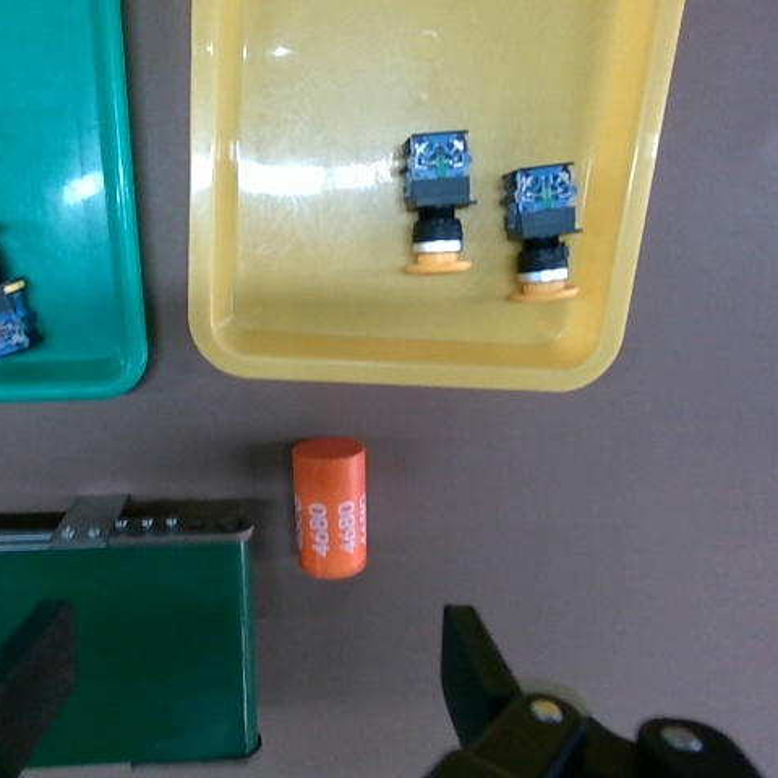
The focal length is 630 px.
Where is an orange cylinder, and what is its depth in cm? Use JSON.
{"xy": [328, 462], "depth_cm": 38.0}
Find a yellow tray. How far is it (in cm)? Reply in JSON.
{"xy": [313, 89], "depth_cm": 36.5}
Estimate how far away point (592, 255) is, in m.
0.389
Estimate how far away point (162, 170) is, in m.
0.372
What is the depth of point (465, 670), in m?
0.125
